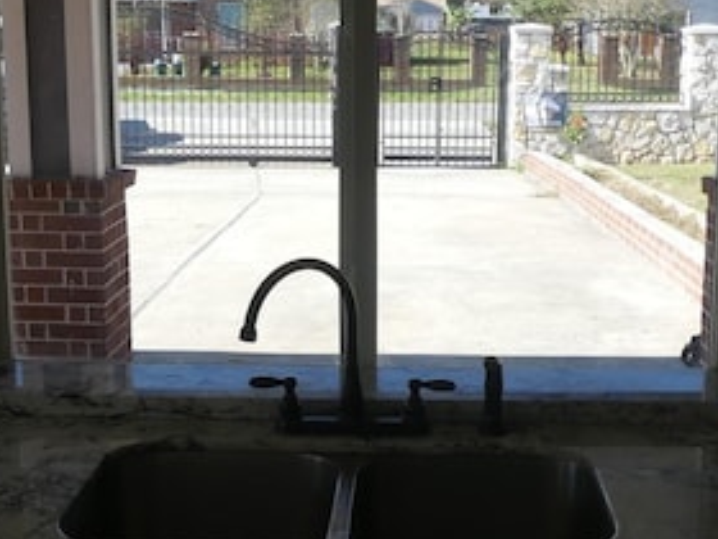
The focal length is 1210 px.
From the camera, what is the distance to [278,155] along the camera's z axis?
2.17 meters

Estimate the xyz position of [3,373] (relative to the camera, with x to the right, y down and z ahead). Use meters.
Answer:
(-0.62, 0.18, 2.13)

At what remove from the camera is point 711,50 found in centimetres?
209

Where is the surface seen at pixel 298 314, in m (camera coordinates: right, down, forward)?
(-0.11, 0.08, 2.28)

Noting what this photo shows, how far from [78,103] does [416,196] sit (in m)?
0.64

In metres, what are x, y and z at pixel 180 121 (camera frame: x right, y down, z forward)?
(-0.32, -0.27, 2.20)

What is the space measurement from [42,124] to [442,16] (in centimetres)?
75

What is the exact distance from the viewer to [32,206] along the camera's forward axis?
2237 mm

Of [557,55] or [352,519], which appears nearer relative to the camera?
[352,519]

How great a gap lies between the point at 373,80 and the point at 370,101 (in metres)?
0.04

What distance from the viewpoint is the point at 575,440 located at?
6.35ft

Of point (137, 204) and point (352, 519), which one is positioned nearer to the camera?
point (352, 519)

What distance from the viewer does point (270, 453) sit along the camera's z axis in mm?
1941

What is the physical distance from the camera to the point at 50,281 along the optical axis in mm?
2285

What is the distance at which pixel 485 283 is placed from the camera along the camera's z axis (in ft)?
7.29

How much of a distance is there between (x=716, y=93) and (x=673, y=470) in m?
0.70

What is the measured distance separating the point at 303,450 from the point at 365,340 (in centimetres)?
33

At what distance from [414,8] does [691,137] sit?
1.77 feet

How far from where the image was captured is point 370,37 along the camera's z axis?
2.10 metres

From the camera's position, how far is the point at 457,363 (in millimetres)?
2210
